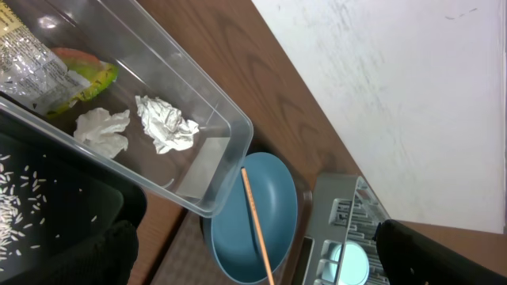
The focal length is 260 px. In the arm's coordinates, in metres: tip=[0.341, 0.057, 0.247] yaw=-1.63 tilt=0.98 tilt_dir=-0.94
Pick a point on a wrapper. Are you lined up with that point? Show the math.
Wrapper: pixel (83, 79)
Spot straight below the gripper: (66, 190)
Offset right in the picture ≈ -0.002 m
Offset up in the picture ≈ 0.110 m
Picture right, in the arm's axes = (cos(yaw), sin(yaw)) = (cos(-1.63), sin(-1.63)) = (-0.059, -0.998)
Picture up, in the arm's axes = (-sin(yaw), cos(yaw)) = (0.998, -0.059)
Move = offset right × picture right + offset up × picture up = -0.002 × (-0.059, -0.998) + 0.110 × (0.998, -0.059) = (0.110, -0.004) m
Target = tip + move = (0.341, 0.057) + (0.110, -0.004) = (0.451, 0.053) m
Length of the move = √(0.110² + (-0.004)²) = 0.110 m
Lined up (within 0.02 m)? 0.110 ≥ 0.02, so no
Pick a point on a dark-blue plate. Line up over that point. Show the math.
Dark-blue plate: pixel (277, 199)
Spot straight below the gripper: (66, 190)
Offset right in the picture ≈ 0.334 m
Offset up in the picture ≈ -0.033 m
Picture right, in the arm's axes = (cos(yaw), sin(yaw)) = (cos(-1.63), sin(-1.63)) = (-0.059, -0.998)
Picture up, in the arm's axes = (-sin(yaw), cos(yaw)) = (0.998, -0.059)
Move = offset right × picture right + offset up × picture up = 0.334 × (-0.059, -0.998) + (-0.033) × (0.998, -0.059) = (-0.053, -0.331) m
Target = tip + move = (0.341, 0.057) + (-0.053, -0.331) = (0.288, -0.274) m
Length of the move = √((-0.053)² + (-0.331)²) = 0.335 m
Lined up to begin with (within 0.02 m)? 0.335 ≥ 0.02, so no
